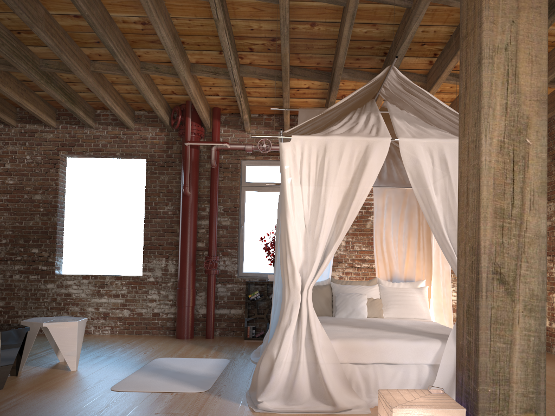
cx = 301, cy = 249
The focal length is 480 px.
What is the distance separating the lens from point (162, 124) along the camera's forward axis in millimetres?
7236

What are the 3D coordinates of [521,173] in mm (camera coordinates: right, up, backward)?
(932, 324, -2029)

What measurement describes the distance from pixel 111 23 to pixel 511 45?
410cm

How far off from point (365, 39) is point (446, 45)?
2.87 feet

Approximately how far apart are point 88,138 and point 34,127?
0.81m

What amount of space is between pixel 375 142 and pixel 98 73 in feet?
13.0

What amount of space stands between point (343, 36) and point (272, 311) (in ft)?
9.40

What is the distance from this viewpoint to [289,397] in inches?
141

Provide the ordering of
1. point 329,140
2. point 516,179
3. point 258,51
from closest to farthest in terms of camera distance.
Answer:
point 516,179, point 329,140, point 258,51

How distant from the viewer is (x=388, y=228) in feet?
19.5

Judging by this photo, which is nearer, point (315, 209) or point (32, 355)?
point (315, 209)

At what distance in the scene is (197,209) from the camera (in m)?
7.00

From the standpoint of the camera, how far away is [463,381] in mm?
2168

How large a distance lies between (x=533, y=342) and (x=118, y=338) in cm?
600

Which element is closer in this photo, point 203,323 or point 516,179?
point 516,179

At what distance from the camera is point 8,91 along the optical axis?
5.99m

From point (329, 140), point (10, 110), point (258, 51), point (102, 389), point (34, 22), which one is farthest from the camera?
point (10, 110)

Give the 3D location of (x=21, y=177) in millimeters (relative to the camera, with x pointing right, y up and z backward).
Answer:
(-4190, 1078, -7162)

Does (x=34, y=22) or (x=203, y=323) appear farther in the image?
(x=203, y=323)

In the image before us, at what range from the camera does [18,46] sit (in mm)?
5178

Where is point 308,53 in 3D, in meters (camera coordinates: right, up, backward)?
(0.07, 2.20, -5.38)

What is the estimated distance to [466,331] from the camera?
214 cm

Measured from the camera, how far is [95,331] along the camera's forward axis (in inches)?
280
